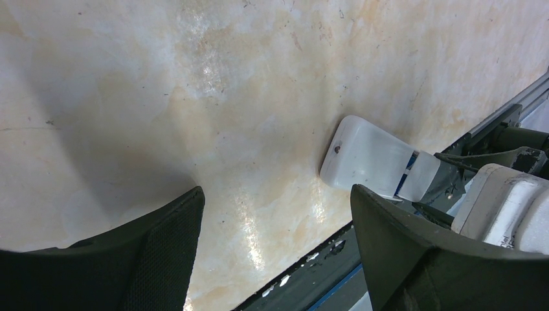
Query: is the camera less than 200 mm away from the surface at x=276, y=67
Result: yes
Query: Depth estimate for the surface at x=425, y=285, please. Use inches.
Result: I'd say 3.0 in.
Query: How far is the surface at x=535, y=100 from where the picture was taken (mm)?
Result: Maybe 550 mm.
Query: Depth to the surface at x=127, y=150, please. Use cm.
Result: It's about 12.3 cm away.
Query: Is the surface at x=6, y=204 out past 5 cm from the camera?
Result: yes
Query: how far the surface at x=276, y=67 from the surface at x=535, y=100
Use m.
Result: Best guess: 0.649 m.
